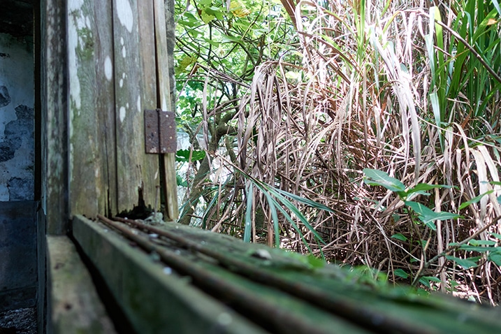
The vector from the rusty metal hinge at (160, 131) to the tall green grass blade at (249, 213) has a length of 27.1 cm.
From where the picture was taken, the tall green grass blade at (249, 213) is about 107.7 cm away.
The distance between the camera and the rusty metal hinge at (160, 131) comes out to 93.9 cm.
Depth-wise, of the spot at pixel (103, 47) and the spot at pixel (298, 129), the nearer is the spot at pixel (103, 47).
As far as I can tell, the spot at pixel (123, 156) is 90.5 cm from the camera.
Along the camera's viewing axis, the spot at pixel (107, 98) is 90.5 cm out.
